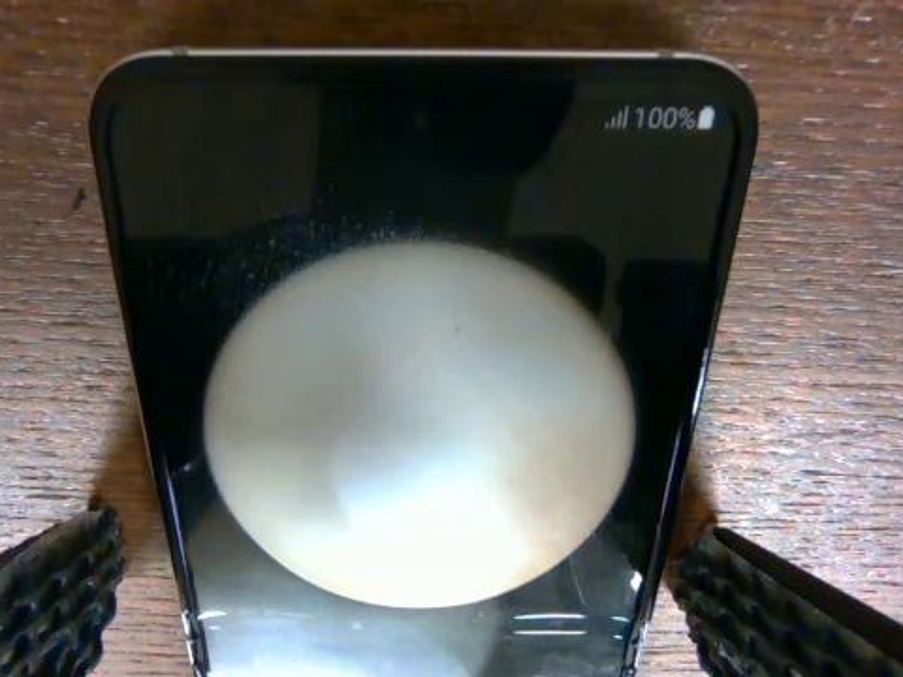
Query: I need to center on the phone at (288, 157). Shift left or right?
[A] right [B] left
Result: B
